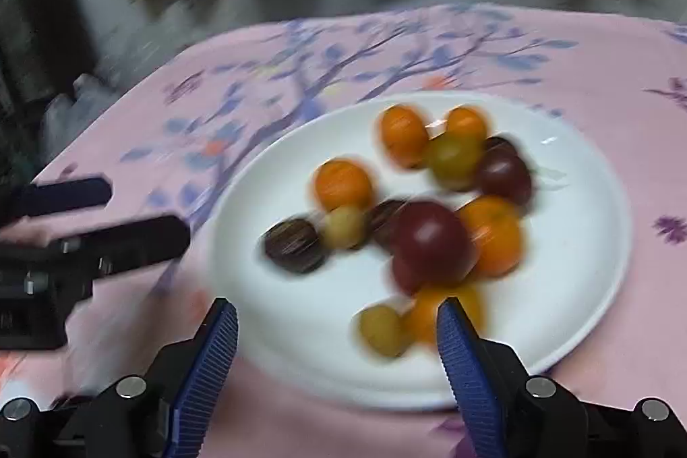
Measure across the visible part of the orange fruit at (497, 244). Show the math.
Actual span ≈ 4.3 cm
Edges: (482, 196), (507, 273)
Apparent span = √((507 − 482)² + (273 − 196)²) = 81 px
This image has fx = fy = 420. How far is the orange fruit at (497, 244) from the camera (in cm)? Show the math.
Distance = focal length × actual span ÷ apparent span = 420 × 4.3 ÷ 81 = 22.3 cm
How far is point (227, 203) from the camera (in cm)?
27.6
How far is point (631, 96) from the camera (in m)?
0.315
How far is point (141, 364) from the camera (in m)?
0.222
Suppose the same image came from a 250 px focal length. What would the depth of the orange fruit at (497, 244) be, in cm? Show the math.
Distance = focal length × actual span ÷ apparent span = 250 × 4.3 ÷ 81 = 13.3 cm
